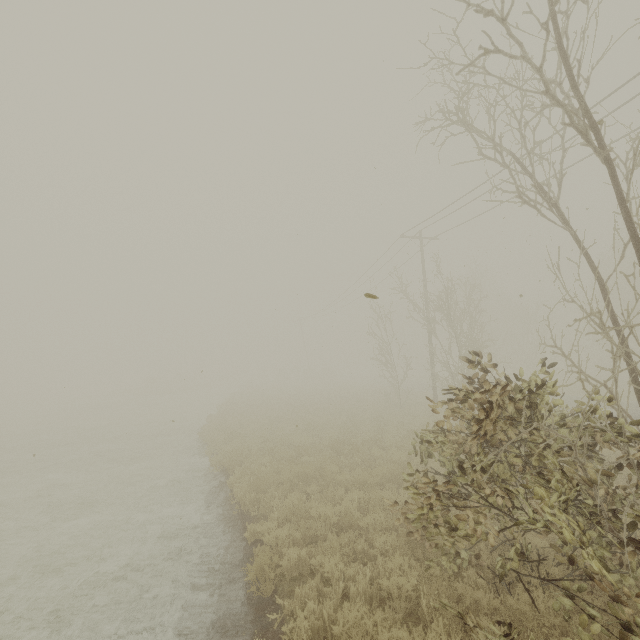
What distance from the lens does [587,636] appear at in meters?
3.53

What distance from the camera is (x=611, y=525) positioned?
4.02 m

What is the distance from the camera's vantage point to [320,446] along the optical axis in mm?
14219

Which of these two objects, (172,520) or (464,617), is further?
(172,520)

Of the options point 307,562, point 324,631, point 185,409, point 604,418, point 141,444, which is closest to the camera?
point 604,418

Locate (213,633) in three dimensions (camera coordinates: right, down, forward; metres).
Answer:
(-1.62, 4.76, 4.86)

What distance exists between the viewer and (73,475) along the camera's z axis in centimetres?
1316

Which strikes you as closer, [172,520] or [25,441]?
[172,520]

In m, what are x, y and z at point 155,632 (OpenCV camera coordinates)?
(-2.59, 4.91, 5.03)

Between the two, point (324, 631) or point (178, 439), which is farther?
point (178, 439)

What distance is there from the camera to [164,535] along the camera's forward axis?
315 inches

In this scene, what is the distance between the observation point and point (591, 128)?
4805 mm

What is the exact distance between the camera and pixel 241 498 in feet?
29.0

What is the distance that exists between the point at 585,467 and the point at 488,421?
3.97 ft

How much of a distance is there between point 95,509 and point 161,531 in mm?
3458

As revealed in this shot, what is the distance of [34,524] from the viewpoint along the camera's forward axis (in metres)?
9.23

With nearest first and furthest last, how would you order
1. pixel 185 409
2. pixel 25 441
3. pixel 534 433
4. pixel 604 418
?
1. pixel 604 418
2. pixel 534 433
3. pixel 25 441
4. pixel 185 409

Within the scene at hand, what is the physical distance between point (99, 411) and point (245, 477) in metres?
30.8

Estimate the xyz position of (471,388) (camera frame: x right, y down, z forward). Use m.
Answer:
(2.23, 1.01, 4.71)
